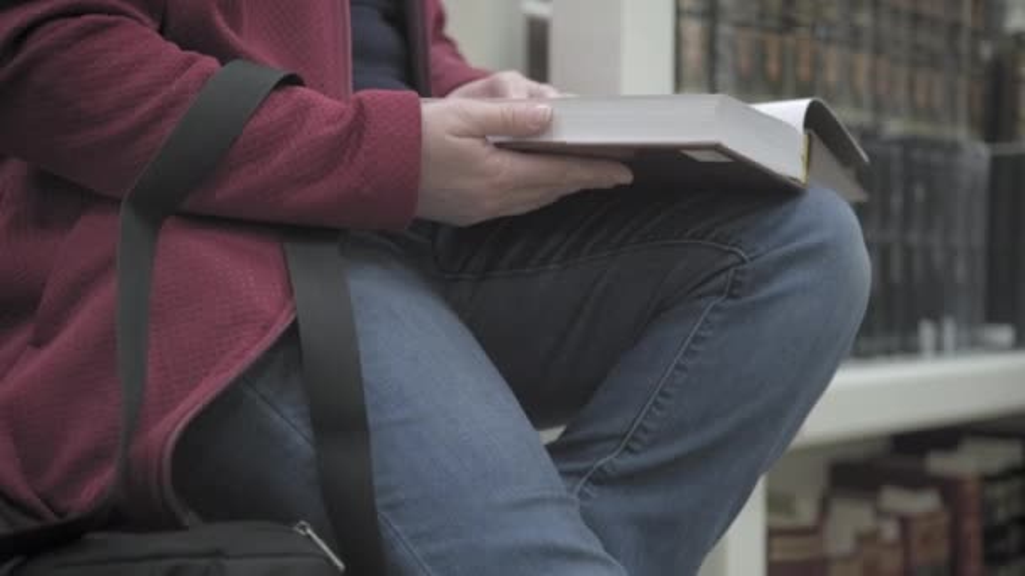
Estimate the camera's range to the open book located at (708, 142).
4.1 feet
